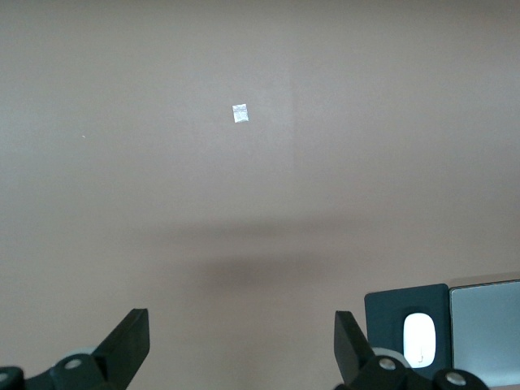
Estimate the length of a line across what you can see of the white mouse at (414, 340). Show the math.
Actual size ≈ 5.9 cm
Edges: (403, 340), (435, 340)
Size in the image = 435 − 403 = 32 px
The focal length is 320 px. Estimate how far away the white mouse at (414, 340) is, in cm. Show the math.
Depth = focal length × actual size / size in the image = 320 × 5.9 / 32 = 59.0 cm
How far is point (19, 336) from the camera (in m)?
0.60
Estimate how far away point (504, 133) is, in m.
0.56
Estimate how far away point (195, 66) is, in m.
0.54
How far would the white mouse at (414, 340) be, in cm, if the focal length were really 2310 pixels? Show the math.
Depth = focal length × actual size / size in the image = 2310 × 5.9 / 32 = 425.9 cm
